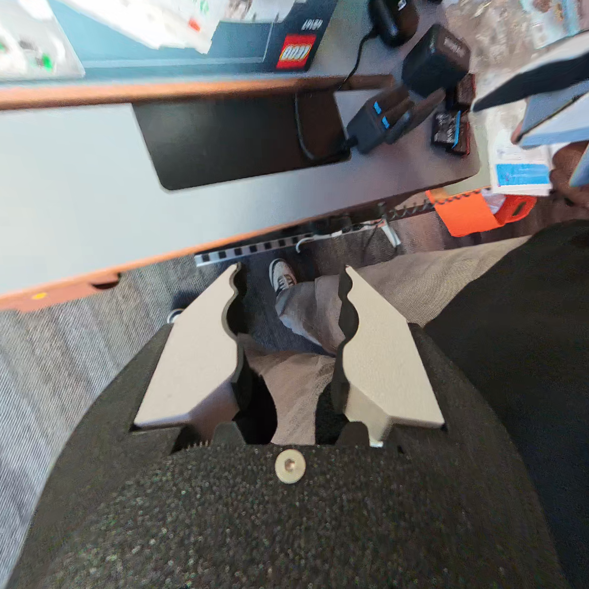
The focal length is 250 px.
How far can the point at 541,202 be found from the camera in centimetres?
176.3

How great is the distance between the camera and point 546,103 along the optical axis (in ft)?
0.53

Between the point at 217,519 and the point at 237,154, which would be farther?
the point at 237,154

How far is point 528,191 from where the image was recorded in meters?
0.62

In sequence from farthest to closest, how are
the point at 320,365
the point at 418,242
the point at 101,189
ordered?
the point at 418,242 → the point at 320,365 → the point at 101,189

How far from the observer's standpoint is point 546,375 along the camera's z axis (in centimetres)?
15.4

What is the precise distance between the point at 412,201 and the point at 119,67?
1402 millimetres

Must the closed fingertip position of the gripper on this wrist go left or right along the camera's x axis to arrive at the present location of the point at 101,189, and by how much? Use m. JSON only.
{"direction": "left", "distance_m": 0.198}

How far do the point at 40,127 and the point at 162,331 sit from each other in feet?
0.98

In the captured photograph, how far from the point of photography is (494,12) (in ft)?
1.62

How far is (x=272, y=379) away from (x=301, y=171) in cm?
28.0

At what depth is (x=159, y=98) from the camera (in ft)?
0.90

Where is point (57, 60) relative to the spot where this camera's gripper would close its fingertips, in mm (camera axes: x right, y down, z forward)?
(-211, -194, 67)

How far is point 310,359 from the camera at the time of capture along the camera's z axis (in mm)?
375

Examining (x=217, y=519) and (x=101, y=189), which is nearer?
(x=217, y=519)

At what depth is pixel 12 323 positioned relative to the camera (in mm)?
779

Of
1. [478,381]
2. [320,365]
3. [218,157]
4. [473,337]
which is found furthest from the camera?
[320,365]

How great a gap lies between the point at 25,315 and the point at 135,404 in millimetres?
1096

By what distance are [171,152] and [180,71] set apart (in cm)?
8.5

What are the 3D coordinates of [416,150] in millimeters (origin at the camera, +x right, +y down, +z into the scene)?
(195, -230, 396)

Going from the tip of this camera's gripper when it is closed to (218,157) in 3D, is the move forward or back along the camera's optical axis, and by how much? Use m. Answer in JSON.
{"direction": "forward", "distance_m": 0.140}

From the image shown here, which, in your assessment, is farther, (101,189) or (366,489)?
(101,189)

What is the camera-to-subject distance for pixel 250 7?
0.758 feet

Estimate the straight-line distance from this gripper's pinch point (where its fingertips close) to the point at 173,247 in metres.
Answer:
0.18

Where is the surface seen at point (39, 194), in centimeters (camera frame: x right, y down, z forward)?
(-24.3, -9.5, 23.5)

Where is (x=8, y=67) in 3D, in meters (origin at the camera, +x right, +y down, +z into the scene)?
(-0.246, -0.195, 0.212)
